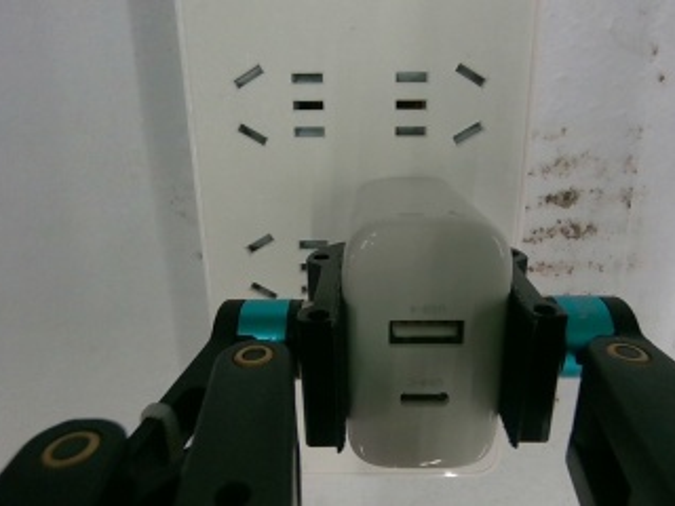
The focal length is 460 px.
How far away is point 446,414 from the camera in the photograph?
3.49 inches

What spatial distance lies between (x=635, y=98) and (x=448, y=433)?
116 mm

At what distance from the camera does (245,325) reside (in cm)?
8.6

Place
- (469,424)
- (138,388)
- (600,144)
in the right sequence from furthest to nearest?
(138,388) > (600,144) > (469,424)

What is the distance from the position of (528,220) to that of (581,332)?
7.1 cm

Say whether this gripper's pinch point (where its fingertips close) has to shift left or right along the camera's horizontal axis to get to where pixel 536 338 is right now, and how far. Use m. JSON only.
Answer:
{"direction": "right", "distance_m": 0.019}

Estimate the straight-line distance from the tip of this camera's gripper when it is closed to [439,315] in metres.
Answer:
0.029

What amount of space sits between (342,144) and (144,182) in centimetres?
7.3

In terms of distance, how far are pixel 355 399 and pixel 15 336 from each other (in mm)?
144

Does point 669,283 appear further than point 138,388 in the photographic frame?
No

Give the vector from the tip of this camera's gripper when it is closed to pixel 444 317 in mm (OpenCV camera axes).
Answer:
(4, 3, -28)

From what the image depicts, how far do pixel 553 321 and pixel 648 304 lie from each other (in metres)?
0.104

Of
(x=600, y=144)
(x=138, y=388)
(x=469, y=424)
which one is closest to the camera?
(x=469, y=424)

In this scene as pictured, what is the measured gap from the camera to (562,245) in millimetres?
147

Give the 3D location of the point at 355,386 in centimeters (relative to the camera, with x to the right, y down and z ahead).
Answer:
(0.4, 2.6, 8.9)

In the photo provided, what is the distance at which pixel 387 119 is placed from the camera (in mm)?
112

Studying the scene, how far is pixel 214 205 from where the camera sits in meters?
0.122

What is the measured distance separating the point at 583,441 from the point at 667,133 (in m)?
0.113

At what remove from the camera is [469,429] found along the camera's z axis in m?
0.089

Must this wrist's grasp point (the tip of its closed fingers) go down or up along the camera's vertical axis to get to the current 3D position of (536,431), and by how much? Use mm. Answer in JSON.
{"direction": "down", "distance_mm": 24}

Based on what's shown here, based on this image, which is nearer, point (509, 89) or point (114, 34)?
point (509, 89)

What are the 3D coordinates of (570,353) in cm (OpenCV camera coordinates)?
(4.2, 1.8, 8.1)

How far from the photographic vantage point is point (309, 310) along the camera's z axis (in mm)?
81

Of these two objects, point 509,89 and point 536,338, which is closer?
point 536,338

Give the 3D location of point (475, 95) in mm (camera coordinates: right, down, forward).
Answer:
(34, -38, 110)

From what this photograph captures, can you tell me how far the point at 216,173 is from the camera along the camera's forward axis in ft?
0.393

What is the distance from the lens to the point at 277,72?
11.1 cm
